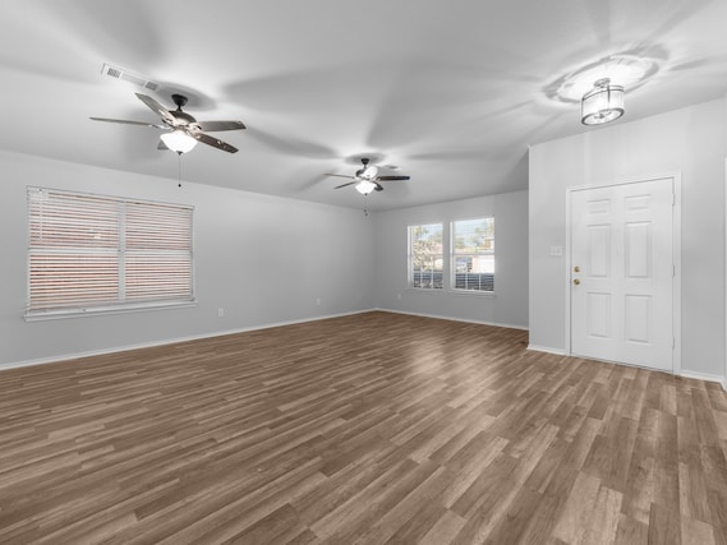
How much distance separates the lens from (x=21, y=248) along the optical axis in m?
4.09

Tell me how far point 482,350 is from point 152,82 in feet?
15.2

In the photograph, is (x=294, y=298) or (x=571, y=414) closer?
(x=571, y=414)

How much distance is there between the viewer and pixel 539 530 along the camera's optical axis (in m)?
1.47

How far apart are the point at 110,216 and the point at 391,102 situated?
438cm

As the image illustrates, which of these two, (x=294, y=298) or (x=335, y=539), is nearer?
(x=335, y=539)

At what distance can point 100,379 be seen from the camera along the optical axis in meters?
3.53

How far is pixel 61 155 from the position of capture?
410 centimetres

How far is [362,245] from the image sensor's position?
332 inches

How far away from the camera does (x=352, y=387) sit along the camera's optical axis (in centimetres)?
321

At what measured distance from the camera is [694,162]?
3305mm

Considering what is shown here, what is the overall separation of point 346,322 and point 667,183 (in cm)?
537

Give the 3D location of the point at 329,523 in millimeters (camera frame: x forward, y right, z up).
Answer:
(1508, -160, -1158)

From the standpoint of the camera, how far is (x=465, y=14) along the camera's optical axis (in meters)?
1.95

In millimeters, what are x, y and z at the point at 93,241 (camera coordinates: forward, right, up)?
(4616, -3820, 435)

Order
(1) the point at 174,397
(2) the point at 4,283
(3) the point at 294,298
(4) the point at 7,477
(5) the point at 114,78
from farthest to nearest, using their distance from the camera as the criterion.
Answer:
(3) the point at 294,298
(2) the point at 4,283
(1) the point at 174,397
(5) the point at 114,78
(4) the point at 7,477

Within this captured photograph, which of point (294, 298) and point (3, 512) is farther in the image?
point (294, 298)

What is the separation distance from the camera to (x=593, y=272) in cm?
390

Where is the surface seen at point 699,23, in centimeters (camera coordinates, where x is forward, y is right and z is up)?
(207, 210, 156)

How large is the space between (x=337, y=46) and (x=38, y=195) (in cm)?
454

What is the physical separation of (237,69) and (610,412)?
3.93 meters

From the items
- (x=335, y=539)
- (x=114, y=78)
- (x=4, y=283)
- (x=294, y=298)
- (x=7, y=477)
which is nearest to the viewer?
(x=335, y=539)

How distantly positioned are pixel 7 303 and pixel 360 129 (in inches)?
188
